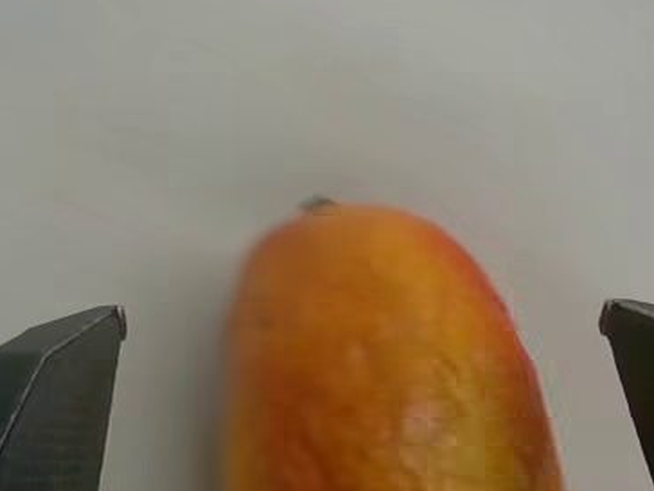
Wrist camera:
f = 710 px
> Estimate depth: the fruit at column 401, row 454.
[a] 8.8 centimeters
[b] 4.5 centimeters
[a] 8.8 centimeters
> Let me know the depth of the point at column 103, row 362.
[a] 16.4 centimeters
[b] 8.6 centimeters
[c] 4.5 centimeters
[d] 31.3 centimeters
[b] 8.6 centimeters
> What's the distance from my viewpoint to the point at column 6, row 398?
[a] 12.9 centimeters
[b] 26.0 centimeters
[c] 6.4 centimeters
[c] 6.4 centimeters
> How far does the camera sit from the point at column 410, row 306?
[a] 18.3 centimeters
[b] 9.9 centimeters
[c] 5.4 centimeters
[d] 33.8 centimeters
[b] 9.9 centimeters
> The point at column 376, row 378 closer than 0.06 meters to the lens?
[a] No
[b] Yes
[a] No
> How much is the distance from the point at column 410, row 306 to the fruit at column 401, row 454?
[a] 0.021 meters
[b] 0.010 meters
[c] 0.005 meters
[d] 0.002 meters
[a] 0.021 meters
